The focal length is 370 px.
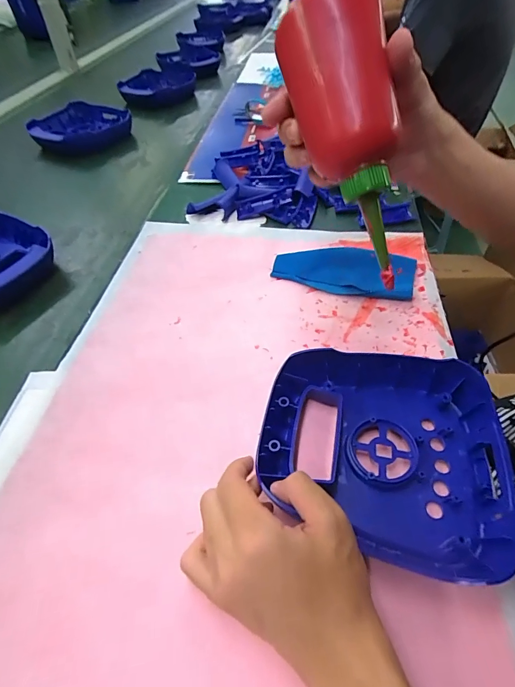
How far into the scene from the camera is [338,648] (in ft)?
0.610

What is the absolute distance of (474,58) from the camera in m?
0.998

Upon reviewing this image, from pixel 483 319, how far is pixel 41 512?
131.0 centimetres

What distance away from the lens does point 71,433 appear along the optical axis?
316mm

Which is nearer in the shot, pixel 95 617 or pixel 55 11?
pixel 95 617

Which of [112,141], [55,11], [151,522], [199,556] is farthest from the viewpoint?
[55,11]

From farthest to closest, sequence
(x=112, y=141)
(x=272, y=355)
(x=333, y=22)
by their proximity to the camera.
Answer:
(x=112, y=141), (x=272, y=355), (x=333, y=22)

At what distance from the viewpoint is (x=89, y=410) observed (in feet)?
1.075

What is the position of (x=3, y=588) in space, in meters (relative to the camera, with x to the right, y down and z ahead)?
(-0.170, 0.165, 0.254)

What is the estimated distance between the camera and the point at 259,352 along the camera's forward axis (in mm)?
382

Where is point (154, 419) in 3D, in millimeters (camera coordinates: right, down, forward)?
(-91, 67, 325)

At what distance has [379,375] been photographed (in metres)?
0.338

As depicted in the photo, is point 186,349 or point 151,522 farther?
point 186,349

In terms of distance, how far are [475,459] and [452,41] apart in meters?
1.146

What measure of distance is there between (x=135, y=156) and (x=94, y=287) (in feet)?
1.204

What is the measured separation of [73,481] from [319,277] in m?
0.328

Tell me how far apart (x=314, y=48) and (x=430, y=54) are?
1035 mm

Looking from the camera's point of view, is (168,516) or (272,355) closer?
(168,516)

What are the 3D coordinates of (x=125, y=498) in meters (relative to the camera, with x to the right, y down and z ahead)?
(-0.101, 0.118, 0.285)

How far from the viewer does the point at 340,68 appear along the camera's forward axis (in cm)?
20.1

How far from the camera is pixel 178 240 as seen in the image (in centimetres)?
50.7

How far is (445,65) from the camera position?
0.970 m

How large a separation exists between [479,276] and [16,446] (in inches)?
48.30
